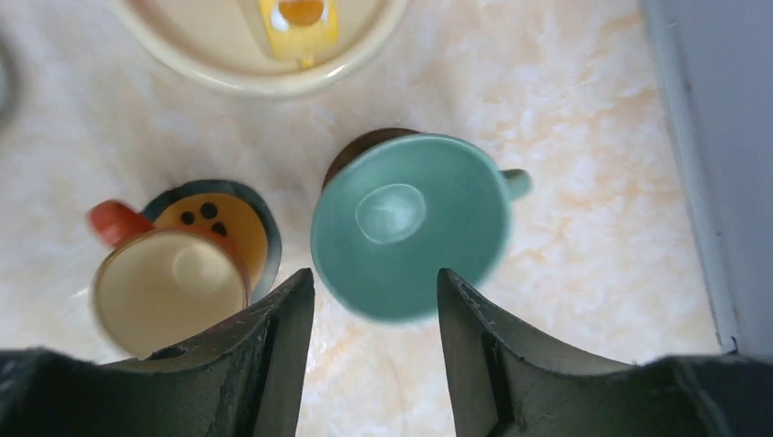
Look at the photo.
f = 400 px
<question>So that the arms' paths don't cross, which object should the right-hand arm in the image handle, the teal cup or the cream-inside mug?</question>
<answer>The teal cup</answer>
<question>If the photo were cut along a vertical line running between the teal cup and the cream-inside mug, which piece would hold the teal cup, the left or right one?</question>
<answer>Right</answer>
